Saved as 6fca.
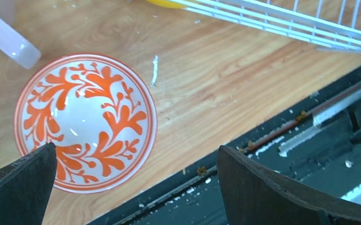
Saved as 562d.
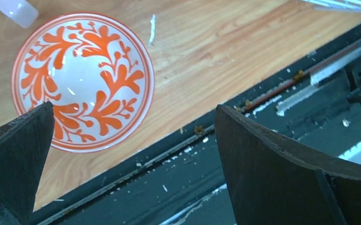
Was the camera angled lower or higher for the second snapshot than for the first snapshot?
lower
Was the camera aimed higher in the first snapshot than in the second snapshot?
yes
